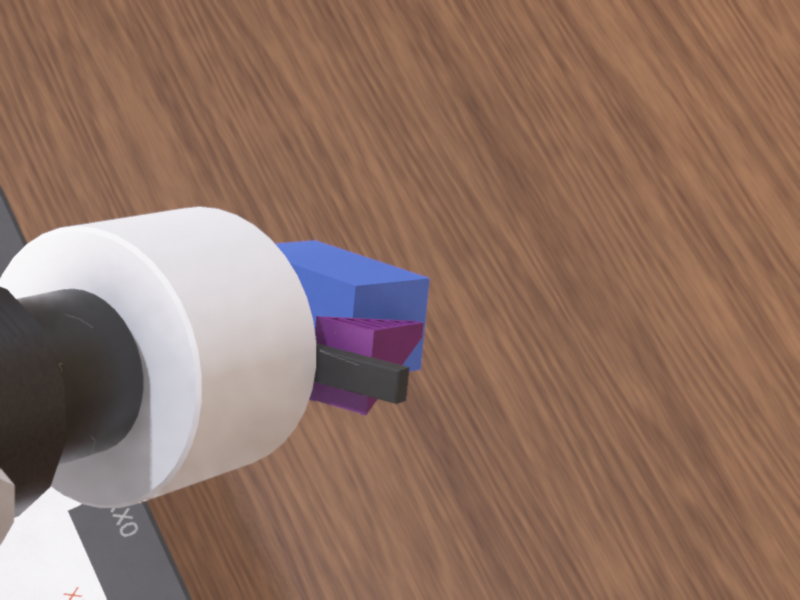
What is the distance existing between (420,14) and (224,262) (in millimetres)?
1131

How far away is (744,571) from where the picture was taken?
1409 mm

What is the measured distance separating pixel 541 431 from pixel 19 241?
73.0cm

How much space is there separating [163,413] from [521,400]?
0.99 metres

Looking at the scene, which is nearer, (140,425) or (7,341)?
(7,341)

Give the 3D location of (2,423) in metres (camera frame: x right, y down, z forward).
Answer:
(-0.092, 0.029, 0.435)

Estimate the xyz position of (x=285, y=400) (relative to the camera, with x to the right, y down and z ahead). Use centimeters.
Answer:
(-3.2, 2.8, 52.1)

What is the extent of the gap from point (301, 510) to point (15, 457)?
0.99 m

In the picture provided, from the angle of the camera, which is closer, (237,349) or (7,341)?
(7,341)

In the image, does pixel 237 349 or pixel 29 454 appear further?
pixel 237 349

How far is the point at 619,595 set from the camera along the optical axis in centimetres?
140.0

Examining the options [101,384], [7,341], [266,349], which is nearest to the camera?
[7,341]

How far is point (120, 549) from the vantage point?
2.403 ft

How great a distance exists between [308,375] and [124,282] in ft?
0.21

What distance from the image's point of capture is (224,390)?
19.44 inches

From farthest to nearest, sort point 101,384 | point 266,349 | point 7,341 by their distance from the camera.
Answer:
point 266,349 → point 101,384 → point 7,341

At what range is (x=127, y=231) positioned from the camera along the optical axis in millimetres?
499

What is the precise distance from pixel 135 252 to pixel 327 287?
0.10 meters

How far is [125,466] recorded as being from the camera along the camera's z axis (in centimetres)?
50.2

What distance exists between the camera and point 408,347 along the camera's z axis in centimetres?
56.8

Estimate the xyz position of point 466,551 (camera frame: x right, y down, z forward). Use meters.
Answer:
(0.050, 0.190, 1.413)

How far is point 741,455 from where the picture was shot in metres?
1.45

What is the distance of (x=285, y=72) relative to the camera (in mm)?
1586
